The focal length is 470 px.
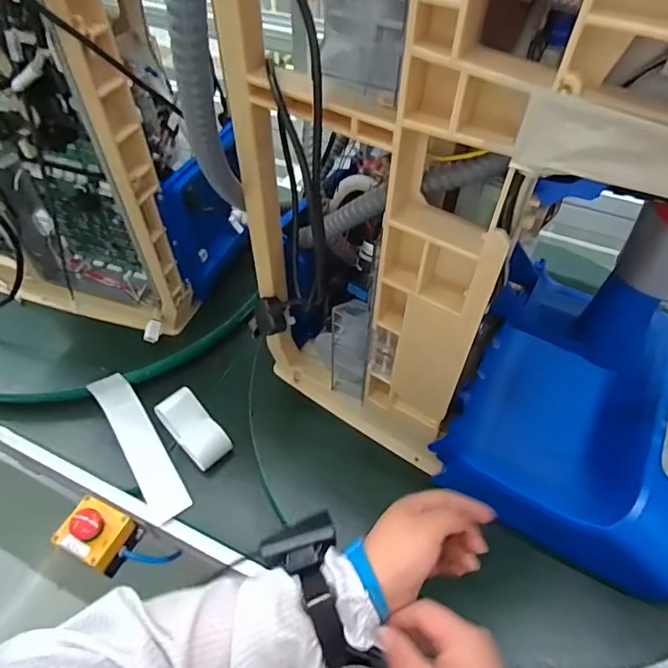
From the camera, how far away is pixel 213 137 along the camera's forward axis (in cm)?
39.2

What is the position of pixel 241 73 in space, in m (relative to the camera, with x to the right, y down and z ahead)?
(-0.078, -0.219, 0.396)

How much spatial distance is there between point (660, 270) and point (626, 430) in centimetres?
22.0

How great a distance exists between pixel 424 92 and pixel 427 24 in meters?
0.05

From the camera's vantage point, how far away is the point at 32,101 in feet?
1.71

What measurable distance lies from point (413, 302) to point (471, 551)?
0.776 ft

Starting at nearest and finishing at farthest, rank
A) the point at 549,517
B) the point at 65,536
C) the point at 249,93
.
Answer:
the point at 249,93 < the point at 549,517 < the point at 65,536

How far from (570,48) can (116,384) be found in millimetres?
673

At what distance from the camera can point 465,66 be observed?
29.1cm

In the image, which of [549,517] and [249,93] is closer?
[249,93]

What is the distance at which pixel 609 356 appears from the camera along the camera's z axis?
1.710ft

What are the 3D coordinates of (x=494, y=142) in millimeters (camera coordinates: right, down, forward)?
(108, -128, 315)

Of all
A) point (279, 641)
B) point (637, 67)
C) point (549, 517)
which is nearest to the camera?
point (637, 67)

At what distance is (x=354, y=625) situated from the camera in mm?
384

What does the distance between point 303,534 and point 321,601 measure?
0.06 metres

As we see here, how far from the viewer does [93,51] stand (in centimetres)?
46.3

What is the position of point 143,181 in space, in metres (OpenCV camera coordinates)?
(-0.234, -0.187, 0.577)

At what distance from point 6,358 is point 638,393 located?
3.009 ft

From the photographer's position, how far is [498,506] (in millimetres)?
576

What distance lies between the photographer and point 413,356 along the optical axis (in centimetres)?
50.5

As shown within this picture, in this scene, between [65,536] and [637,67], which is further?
[65,536]

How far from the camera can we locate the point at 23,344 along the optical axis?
2.497 feet
